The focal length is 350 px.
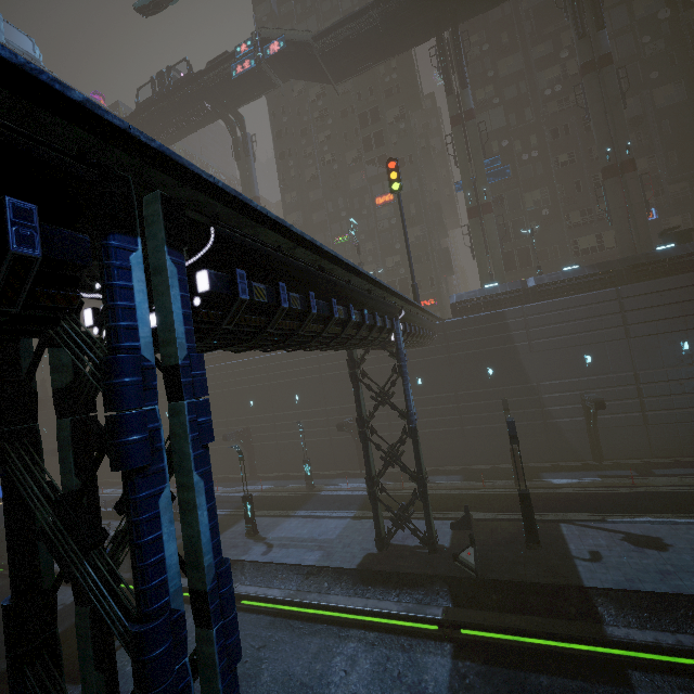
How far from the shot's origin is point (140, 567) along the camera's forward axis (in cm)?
389

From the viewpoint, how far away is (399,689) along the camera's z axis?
11000mm

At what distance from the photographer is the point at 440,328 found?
28859 mm

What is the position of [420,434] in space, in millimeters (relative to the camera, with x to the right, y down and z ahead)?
(6219, 7417, 29484)

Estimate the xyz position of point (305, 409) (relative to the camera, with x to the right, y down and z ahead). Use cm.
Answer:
(-411, 614, 3419)

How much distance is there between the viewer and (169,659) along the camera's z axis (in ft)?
12.8

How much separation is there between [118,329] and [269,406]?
32453mm

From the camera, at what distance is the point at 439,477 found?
86.5 ft

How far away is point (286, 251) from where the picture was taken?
26.8 feet

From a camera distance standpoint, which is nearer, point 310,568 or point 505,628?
point 505,628

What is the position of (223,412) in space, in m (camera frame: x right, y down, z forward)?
(-13.39, 7.14, 37.75)

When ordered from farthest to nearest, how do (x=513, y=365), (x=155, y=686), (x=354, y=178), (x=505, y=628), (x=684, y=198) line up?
(x=354, y=178) > (x=684, y=198) > (x=513, y=365) > (x=505, y=628) > (x=155, y=686)

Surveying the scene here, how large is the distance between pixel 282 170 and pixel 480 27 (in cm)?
2680

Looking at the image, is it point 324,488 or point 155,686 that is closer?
point 155,686

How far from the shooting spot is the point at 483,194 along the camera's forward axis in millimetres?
31688

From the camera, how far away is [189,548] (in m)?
4.65

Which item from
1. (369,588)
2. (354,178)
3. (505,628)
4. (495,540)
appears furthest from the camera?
(354,178)

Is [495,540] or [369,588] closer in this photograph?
[369,588]

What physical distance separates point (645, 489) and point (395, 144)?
41162 mm

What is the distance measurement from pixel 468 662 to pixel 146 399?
45.7 feet

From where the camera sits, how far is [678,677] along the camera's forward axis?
10.0 m

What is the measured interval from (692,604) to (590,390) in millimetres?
15718

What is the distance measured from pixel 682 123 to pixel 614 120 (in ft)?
32.9
